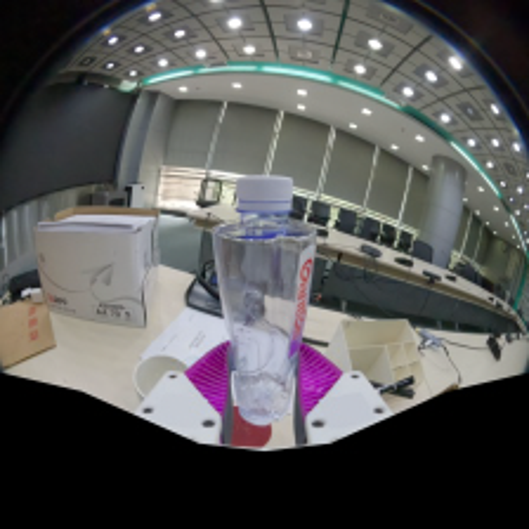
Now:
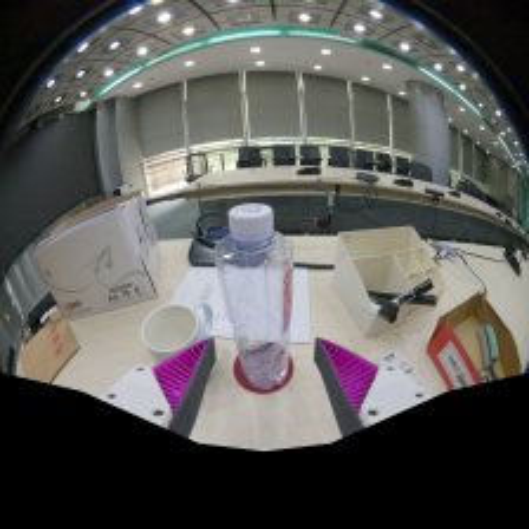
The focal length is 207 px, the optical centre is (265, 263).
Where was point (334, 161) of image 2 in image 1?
[341, 225]
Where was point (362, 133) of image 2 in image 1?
[375, 201]
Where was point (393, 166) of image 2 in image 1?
[396, 239]
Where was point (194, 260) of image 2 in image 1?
[191, 301]
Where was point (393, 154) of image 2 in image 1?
[399, 227]
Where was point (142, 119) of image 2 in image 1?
[175, 125]
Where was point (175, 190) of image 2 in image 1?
[183, 208]
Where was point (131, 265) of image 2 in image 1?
[129, 291]
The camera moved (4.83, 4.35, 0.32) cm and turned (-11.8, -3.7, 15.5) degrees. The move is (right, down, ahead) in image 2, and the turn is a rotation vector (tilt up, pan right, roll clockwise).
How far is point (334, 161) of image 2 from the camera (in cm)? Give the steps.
In image 1: (341, 225)
Lens distortion: too large to triangulate
Estimated depth ≈ 395.0 cm
